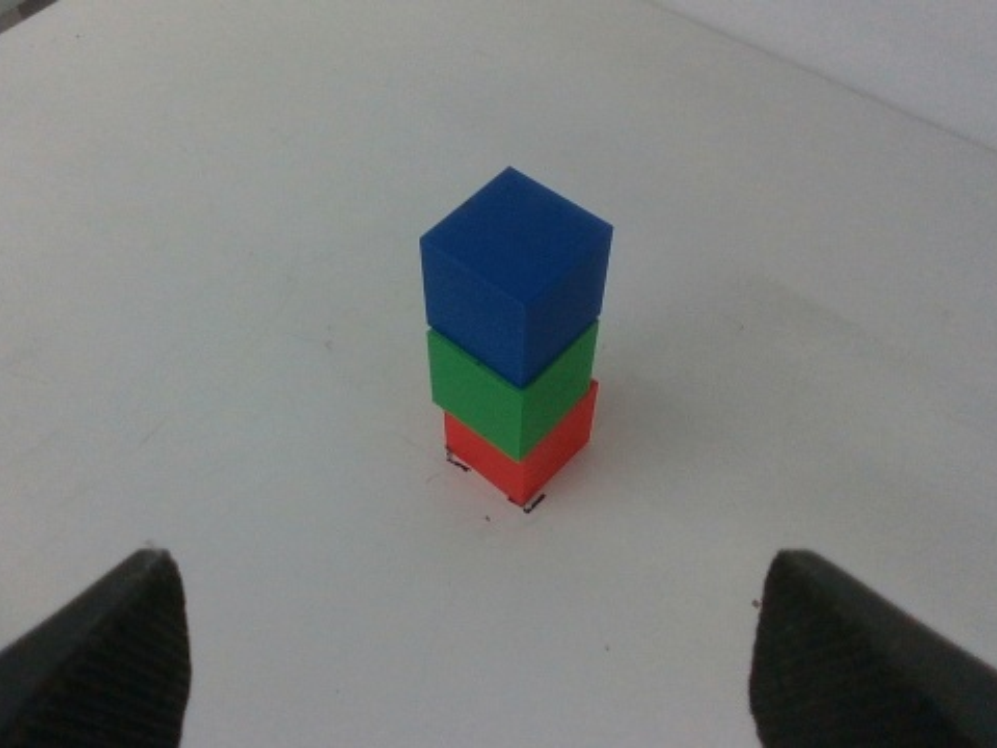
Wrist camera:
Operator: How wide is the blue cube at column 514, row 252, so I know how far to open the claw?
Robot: 7.1 cm
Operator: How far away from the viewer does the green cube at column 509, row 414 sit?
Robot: 38.5 cm
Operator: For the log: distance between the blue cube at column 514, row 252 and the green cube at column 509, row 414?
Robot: 7.8 cm
